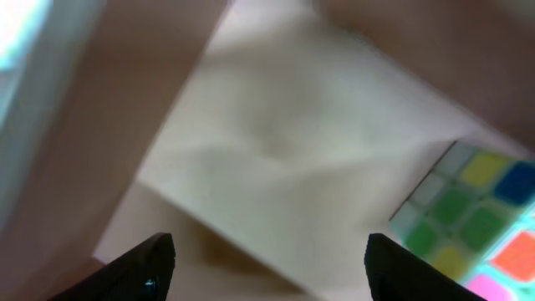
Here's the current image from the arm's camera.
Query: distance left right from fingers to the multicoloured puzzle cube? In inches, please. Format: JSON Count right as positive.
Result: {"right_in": 3.1}
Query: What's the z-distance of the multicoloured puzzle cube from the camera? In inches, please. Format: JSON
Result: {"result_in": 4.2}
